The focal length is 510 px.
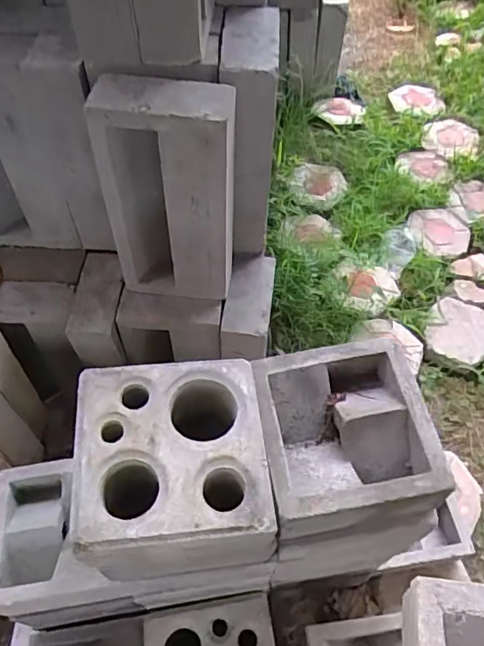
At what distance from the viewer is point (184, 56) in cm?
71.6

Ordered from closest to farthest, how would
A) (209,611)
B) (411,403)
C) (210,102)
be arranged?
(411,403)
(210,102)
(209,611)

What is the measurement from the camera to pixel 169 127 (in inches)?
27.10

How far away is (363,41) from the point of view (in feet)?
6.677

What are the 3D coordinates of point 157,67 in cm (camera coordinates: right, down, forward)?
(-12.2, -36.8, 73.6)

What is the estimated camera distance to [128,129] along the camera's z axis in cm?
69.5

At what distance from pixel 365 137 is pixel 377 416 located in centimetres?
131.8

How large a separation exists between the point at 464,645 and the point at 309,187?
53.25 inches

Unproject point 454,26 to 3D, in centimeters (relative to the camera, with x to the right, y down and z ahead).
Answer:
(86.5, -120.8, 208.6)

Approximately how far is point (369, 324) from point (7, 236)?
2.920ft

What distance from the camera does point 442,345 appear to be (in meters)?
1.355

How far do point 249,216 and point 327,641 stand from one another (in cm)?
75.7

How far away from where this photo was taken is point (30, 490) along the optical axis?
825 mm

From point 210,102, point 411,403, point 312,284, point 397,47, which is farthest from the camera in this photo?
point 397,47

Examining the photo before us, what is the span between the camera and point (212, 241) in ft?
2.861

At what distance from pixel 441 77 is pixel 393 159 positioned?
52.1 centimetres

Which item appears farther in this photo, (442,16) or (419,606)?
(442,16)

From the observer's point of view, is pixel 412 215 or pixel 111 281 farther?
pixel 412 215

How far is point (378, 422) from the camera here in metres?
0.611

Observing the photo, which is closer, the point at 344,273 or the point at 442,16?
the point at 344,273

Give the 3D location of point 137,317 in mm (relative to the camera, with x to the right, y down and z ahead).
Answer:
(-194, -10, 954)

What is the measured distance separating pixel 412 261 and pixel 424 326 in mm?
206

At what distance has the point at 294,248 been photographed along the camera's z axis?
1.355 m
